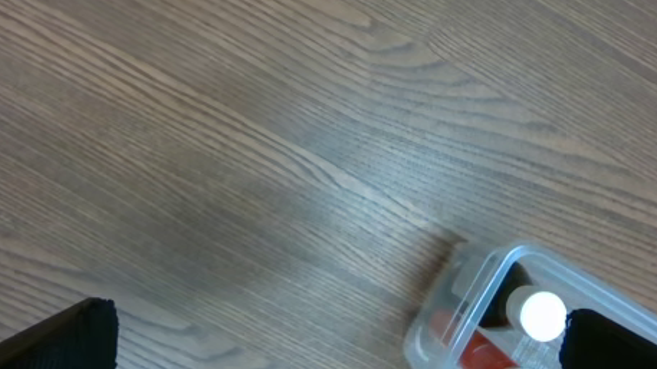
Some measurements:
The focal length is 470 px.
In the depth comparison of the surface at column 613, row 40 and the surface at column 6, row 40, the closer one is the surface at column 6, row 40.
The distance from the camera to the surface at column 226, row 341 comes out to 371 mm.
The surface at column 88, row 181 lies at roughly 357 mm from the camera.
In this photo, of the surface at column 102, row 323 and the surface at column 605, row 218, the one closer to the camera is the surface at column 102, row 323.
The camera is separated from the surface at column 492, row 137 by 393 mm.
